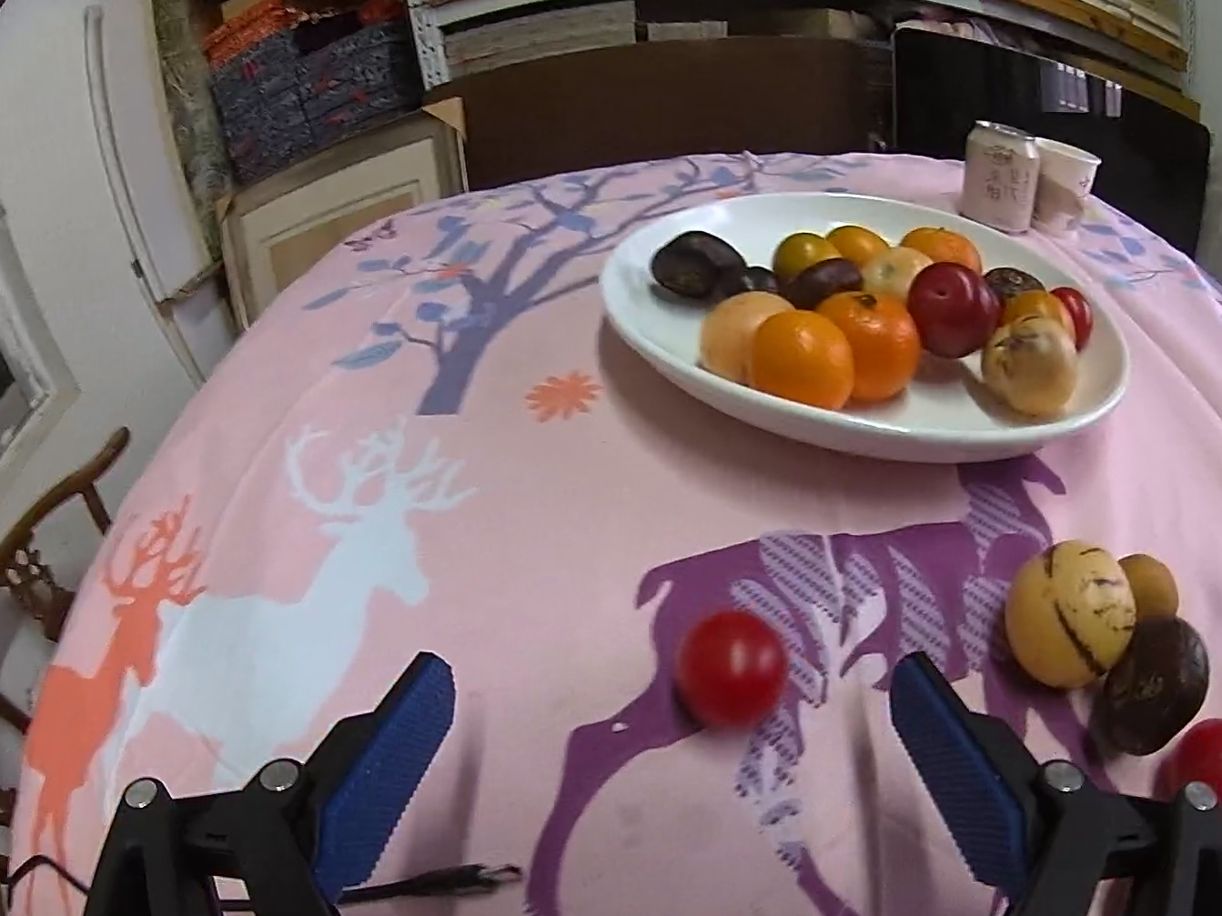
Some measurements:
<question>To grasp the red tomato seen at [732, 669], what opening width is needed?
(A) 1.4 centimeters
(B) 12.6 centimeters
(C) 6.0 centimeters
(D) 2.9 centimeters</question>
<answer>D</answer>
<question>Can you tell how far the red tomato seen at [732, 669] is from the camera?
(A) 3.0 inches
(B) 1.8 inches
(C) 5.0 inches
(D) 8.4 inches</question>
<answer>C</answer>
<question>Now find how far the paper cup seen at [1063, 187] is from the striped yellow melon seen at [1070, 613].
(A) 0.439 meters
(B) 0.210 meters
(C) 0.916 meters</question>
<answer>A</answer>
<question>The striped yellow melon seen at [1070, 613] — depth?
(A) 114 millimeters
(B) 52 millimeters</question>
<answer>A</answer>
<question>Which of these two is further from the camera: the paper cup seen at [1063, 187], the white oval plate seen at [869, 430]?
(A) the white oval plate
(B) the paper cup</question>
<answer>B</answer>
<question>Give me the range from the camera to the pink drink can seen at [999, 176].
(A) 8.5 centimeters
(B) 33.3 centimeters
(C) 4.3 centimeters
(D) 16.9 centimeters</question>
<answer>B</answer>
